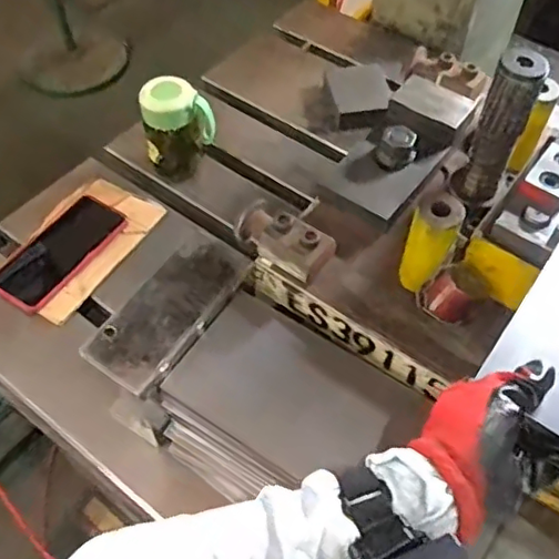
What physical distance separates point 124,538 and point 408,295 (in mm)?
335

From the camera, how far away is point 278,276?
1.976ft

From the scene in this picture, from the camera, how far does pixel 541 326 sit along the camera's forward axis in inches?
18.09

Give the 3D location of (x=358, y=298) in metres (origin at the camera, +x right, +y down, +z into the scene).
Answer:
(0.073, 0.017, 0.570)

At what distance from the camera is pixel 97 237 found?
789 millimetres

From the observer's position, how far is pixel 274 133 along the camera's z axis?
868 millimetres

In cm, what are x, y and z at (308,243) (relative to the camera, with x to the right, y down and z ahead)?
(2.7, -3.3, 56.0)

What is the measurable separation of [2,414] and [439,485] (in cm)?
144.2

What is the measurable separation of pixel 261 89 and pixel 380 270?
0.502m

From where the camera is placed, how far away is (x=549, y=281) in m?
0.481

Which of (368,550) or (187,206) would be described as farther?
(187,206)

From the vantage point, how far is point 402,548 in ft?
1.042

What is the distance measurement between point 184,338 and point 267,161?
39.8cm

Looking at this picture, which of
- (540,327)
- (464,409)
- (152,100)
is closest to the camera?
(464,409)

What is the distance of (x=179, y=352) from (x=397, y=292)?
204 millimetres

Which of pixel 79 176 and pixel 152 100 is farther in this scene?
pixel 79 176

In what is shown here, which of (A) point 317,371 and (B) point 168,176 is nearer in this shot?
(A) point 317,371

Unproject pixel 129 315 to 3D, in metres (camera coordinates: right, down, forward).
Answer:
(-0.136, 0.032, 0.570)

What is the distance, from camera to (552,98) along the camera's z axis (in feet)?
1.966

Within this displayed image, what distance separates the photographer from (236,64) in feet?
3.433

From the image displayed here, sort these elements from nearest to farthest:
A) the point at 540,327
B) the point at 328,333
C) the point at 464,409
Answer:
1. the point at 464,409
2. the point at 540,327
3. the point at 328,333

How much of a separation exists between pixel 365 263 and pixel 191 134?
0.329 metres

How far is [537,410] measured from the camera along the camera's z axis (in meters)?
0.423
